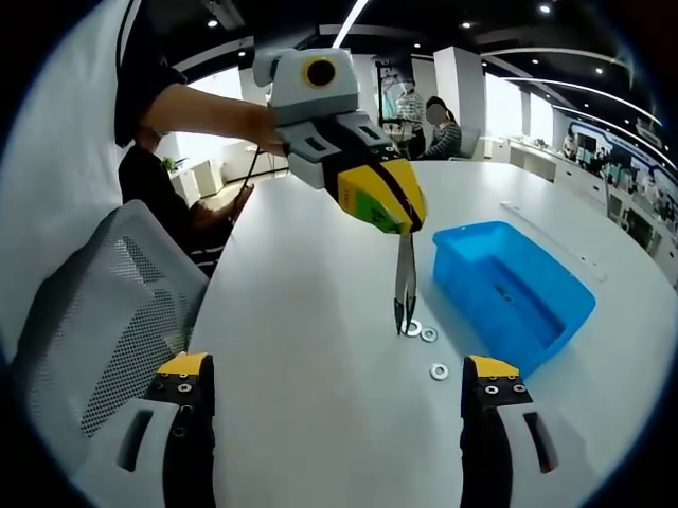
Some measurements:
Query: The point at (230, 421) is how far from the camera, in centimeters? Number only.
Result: 12
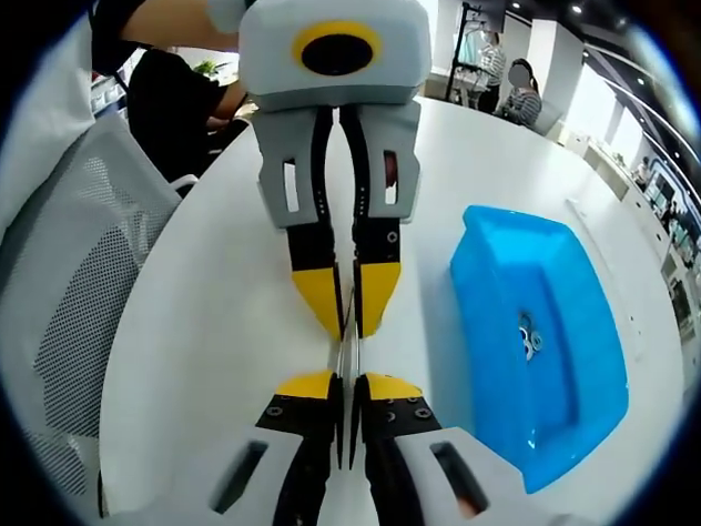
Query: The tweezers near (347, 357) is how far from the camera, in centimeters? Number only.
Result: 13
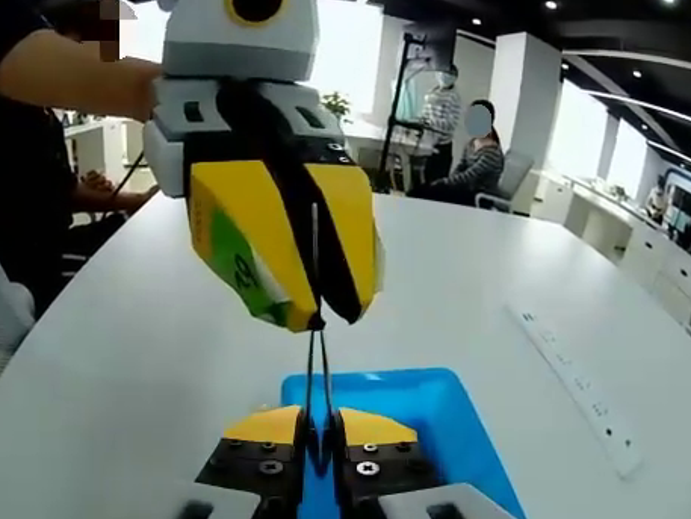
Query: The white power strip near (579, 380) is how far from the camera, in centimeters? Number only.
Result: 28
